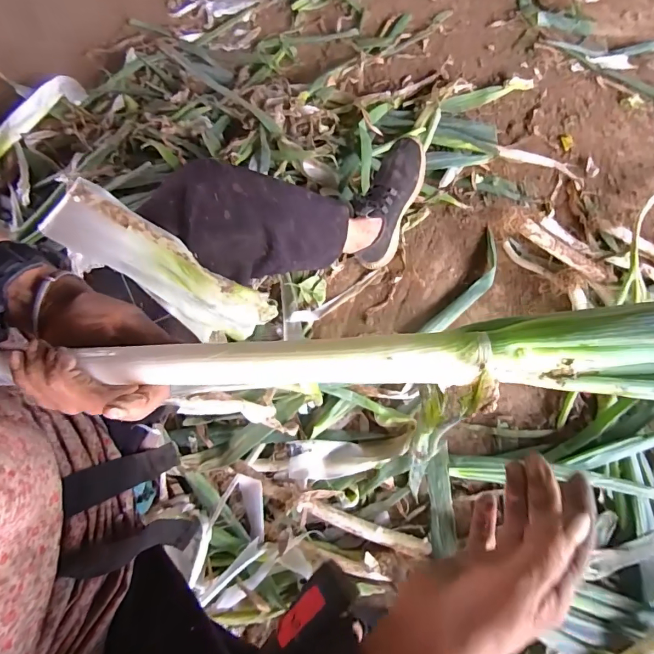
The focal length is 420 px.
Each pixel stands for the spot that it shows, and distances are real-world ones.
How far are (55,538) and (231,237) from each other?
1.087ft

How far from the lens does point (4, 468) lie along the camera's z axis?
8.43 inches

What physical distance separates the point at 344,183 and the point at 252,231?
43.0 centimetres

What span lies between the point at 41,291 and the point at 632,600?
868 millimetres

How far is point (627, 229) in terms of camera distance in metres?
0.853

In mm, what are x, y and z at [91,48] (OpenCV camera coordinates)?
(-593, -700, 1051)

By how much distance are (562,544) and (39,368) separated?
12.66 inches

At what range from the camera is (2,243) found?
31.1 centimetres

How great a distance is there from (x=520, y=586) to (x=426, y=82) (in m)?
1.068

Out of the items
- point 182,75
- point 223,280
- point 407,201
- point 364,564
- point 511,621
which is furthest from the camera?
point 182,75

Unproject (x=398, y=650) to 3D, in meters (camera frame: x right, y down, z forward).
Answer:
(0.039, 0.176, 0.227)

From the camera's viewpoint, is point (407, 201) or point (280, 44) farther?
point (280, 44)

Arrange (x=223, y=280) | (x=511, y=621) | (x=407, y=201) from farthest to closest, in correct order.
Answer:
(x=407, y=201) → (x=223, y=280) → (x=511, y=621)

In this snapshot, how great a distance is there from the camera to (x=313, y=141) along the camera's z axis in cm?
89.5

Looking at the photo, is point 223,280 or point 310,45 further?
point 310,45

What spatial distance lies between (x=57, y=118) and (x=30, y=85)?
177mm

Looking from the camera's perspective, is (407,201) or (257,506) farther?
(407,201)

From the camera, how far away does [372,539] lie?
658mm

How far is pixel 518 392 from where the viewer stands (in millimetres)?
781

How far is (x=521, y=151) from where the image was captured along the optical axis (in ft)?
3.043

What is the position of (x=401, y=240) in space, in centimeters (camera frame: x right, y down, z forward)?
(15.3, -18.0, 86.2)

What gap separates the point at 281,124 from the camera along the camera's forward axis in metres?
0.894

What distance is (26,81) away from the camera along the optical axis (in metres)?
1.041
